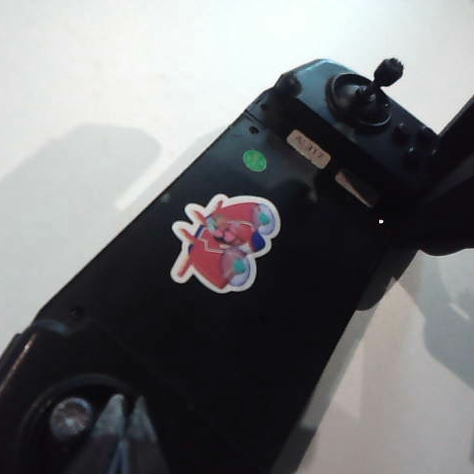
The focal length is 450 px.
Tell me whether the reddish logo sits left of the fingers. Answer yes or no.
No.
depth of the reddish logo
16.0 cm.
